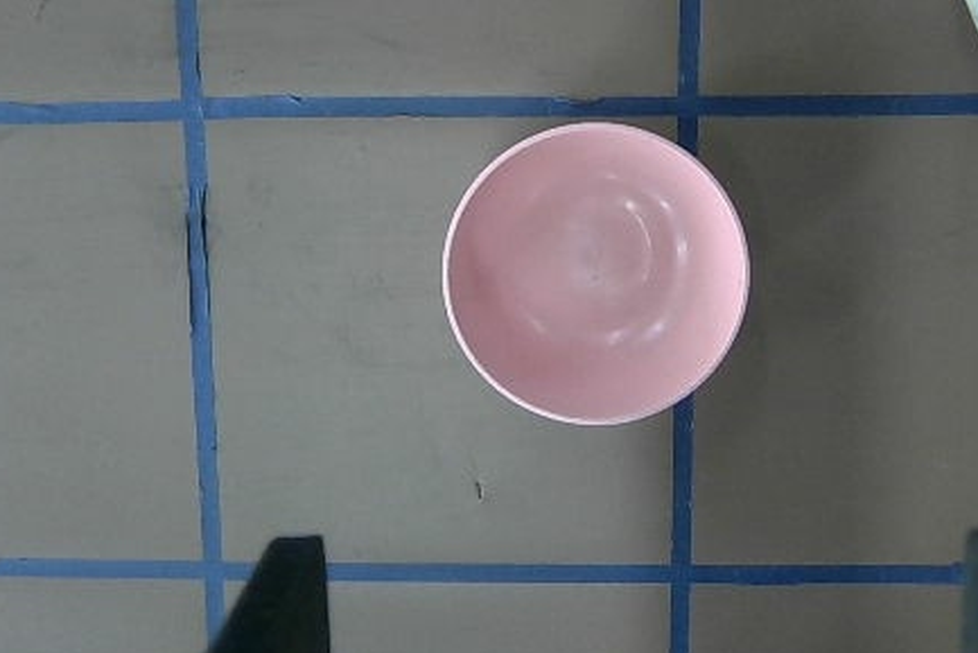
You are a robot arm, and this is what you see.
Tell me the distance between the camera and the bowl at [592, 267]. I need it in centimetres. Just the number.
50.4
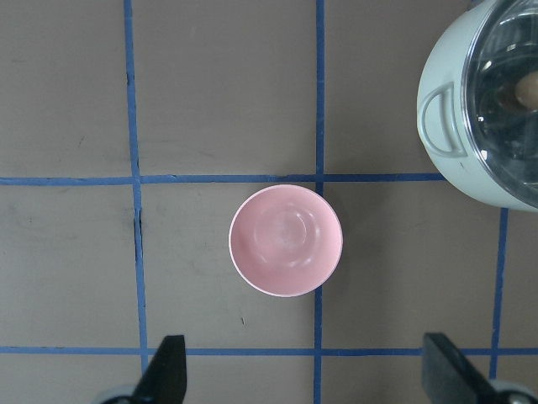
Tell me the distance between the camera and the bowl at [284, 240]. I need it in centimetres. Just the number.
50.6
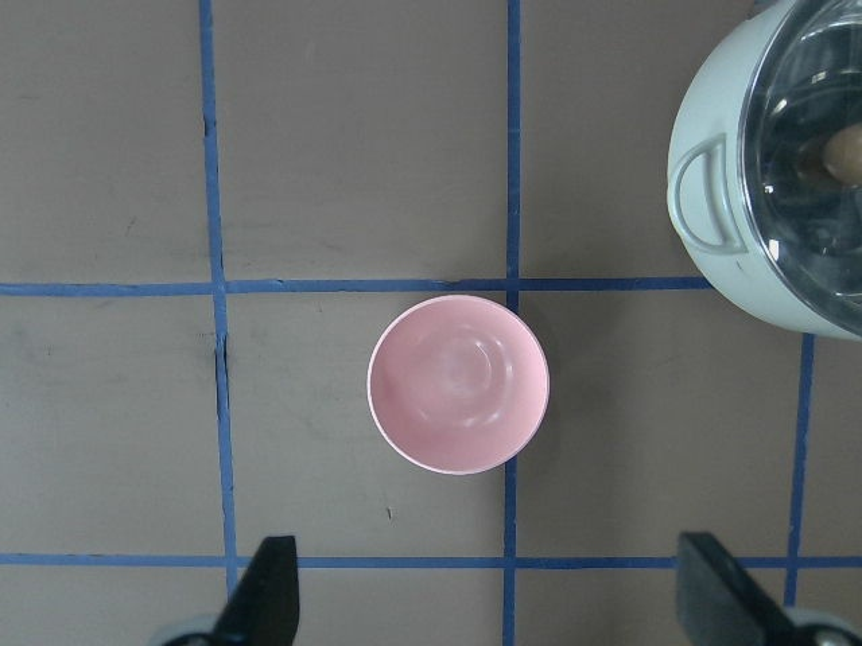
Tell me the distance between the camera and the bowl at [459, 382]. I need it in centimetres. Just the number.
50.7
